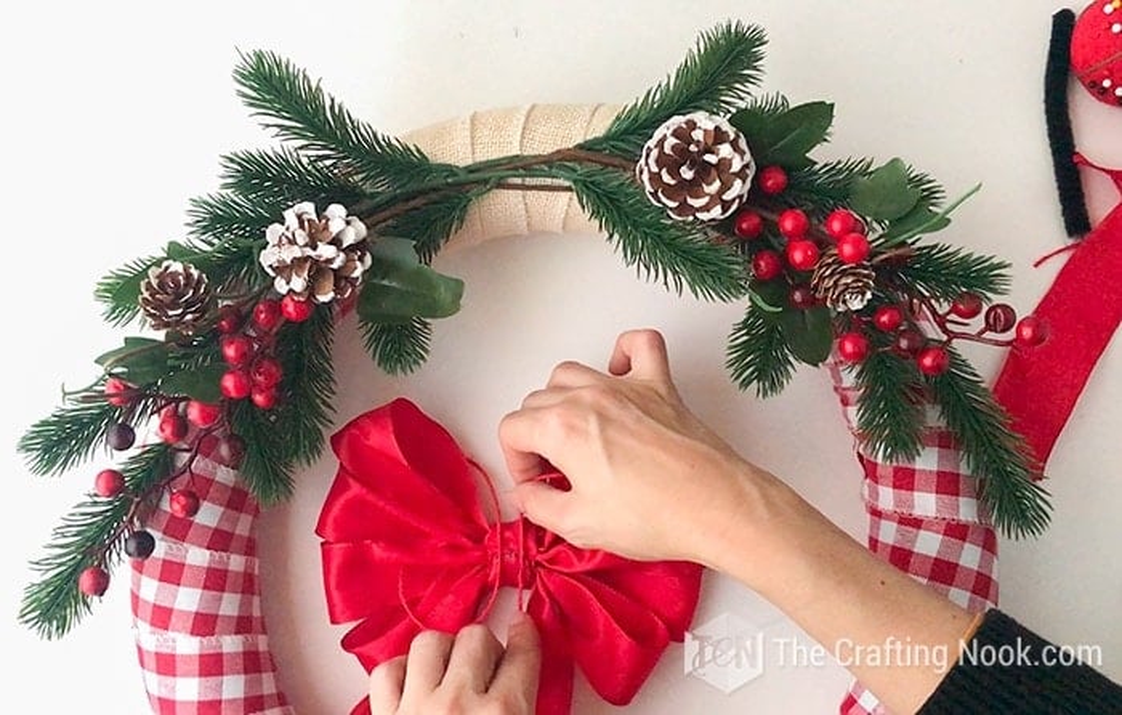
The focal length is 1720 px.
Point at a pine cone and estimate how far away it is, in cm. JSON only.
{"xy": [696, 167], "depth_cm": 69.9}
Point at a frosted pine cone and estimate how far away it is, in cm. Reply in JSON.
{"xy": [316, 252], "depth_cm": 70.2}
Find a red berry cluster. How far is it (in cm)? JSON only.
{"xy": [944, 323], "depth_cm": 71.4}
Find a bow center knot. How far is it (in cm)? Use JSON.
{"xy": [513, 552], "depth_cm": 78.2}
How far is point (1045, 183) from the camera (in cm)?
84.1
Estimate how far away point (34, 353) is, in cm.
84.6
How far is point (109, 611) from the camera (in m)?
0.826
